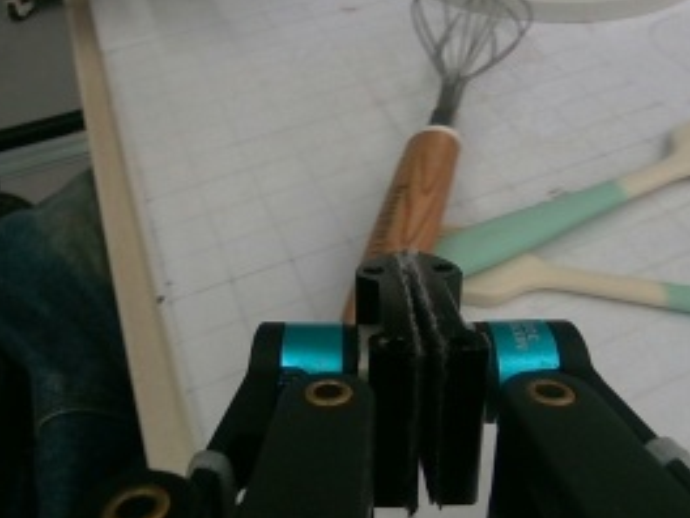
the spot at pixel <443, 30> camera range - 0.324 m.
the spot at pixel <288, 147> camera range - 0.262 m.
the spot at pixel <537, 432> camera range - 0.063 m.
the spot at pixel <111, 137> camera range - 0.295 m.
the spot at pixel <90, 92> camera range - 0.325 m.
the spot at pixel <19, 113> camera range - 1.448 m.
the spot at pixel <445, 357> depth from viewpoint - 0.077 m.
